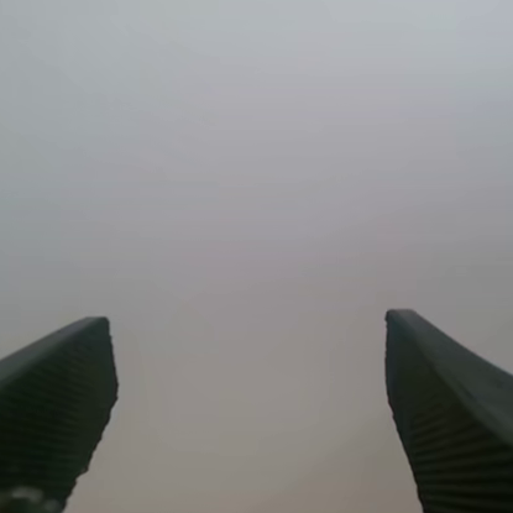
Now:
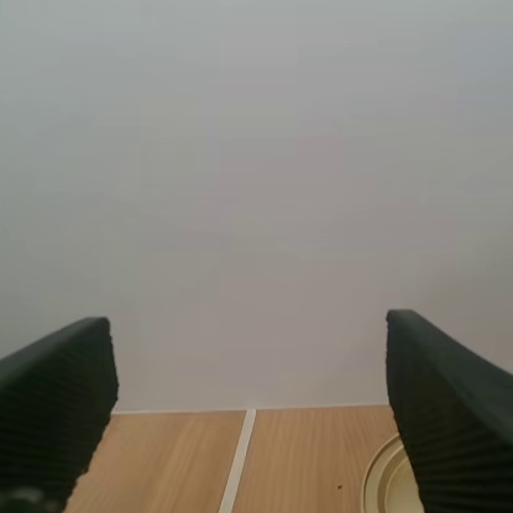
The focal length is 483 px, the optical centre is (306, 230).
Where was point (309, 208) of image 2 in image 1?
[227, 356]
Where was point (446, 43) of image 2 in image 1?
[365, 217]
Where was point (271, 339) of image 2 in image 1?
[177, 485]
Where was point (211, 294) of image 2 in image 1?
[117, 437]
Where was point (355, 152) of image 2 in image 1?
[275, 306]
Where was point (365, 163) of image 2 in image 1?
[284, 317]
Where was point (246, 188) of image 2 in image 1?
[165, 333]
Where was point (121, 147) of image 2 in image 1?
[38, 284]
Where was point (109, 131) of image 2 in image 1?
[27, 267]
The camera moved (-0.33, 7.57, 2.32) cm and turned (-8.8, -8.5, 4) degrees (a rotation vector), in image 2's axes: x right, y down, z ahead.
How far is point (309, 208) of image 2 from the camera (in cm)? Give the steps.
In image 1: (227, 356)
Lens distortion: small
With the camera's turn undone = (227, 356) rotated by (8.8, 8.5, -4) degrees = (307, 281)
Parallax in y = 281 − 208 = 73 px
Pixels from centre = 281 − 230 = 51 px
Depth = (focal length × move down − pixels from centre × move ahead) ÷ parallax = (483 × 7.57 − 51 × 2.32) ÷ 73 = (3656.31 − 118.32) ÷ 73 = 3537.99 ÷ 73 = 48.5 cm
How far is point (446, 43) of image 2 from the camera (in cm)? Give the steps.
In image 1: (365, 217)
Lens distortion: small
With the camera's turn undone = (365, 217) rotated by (8.8, 8.5, -4) degrees = (438, 133)
Parallax in y = 133 − 43 = 90 px
Pixels from centre = 133 − 230 = -97 px
Depth = (focal length × move down − pixels from centre × move ahead) ÷ parallax = (483 × 7.57 − (-97) × 2.32) ÷ 90 = (3656.31 − (-225.04)) ÷ 90 = 3881.35 ÷ 90 = 43.1 cm
